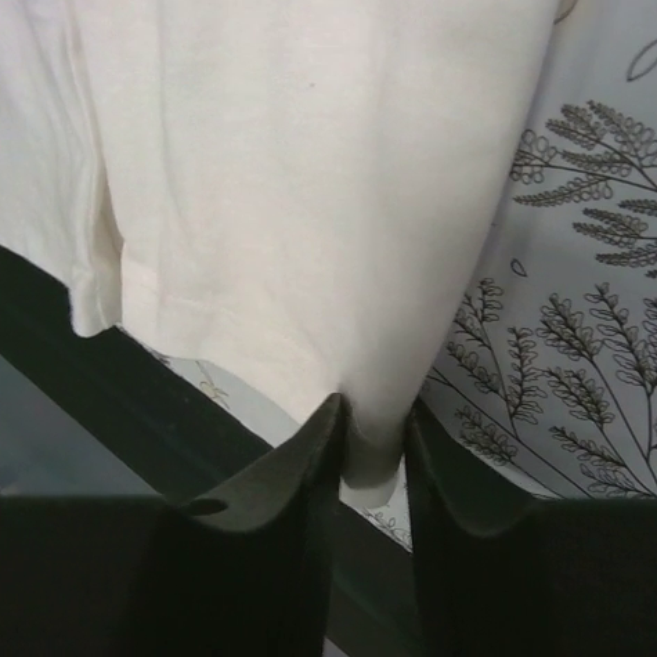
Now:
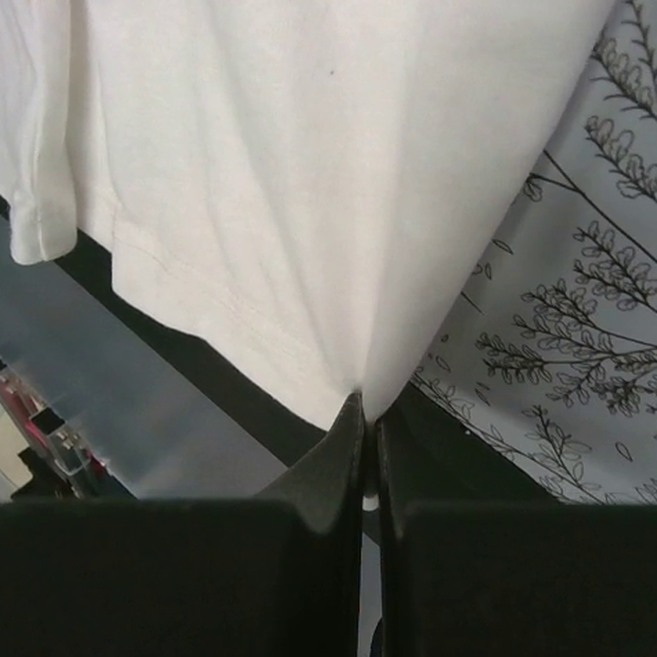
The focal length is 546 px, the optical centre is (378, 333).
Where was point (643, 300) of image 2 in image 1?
[509, 459]
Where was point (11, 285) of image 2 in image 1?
[14, 420]
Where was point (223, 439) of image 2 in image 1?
hidden
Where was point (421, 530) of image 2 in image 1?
on the gripper
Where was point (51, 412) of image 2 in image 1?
hidden
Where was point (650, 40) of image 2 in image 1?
[473, 303]
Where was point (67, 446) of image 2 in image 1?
hidden
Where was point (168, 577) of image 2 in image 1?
on the gripper
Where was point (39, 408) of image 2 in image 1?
hidden
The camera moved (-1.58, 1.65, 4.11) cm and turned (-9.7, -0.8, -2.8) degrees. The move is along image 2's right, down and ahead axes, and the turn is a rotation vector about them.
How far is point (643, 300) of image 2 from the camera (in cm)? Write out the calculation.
Same point in image 1: (509, 459)
Lens distortion: small
With the camera's turn undone = (509, 459) rotated by (9.7, 0.8, 2.8) degrees = (510, 371)
Disparity in x = 510 − 643 = -133 px
Pixels from centre = 510 − 378 = 132 px
Depth = (focal length × move right − pixels from centre × move ahead) / disparity = (546 × (-1.58) − 132 × 4.11) / (-133) = (-862.68 − 542.52) / (-133) = -1405.2 / (-133) = 10.6 cm
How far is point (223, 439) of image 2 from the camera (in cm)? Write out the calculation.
Same point in image 1: hidden, so can't triangulate
Depth by eye ≈ 30.5 cm
